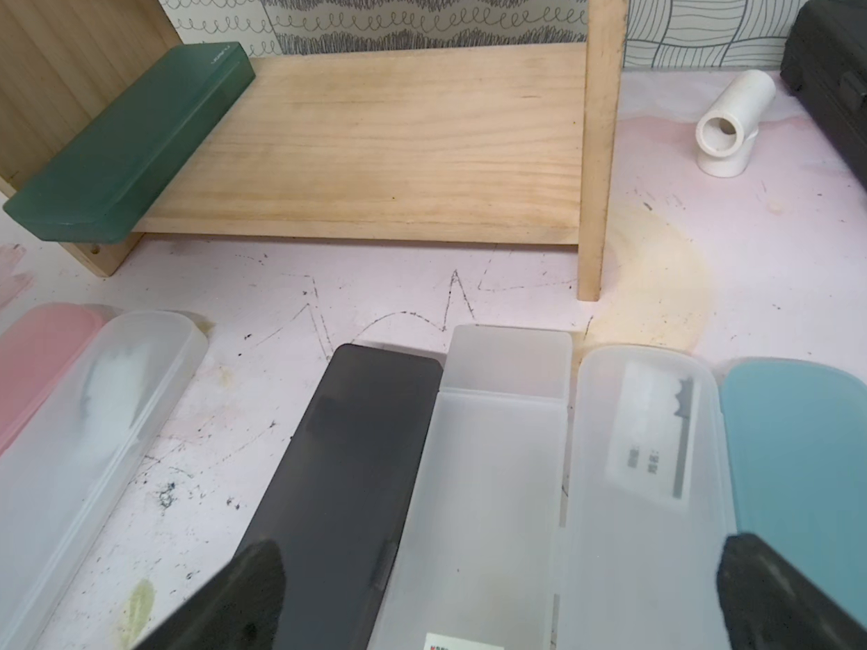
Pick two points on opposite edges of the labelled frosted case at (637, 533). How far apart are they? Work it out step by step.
Physical size ≈ 7.3 cm
Opposite edges: (566, 533), (728, 533)
Apparent size = 728 - 566 = 162 px
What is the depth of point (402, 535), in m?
0.218
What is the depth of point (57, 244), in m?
0.410
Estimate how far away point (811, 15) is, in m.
0.385
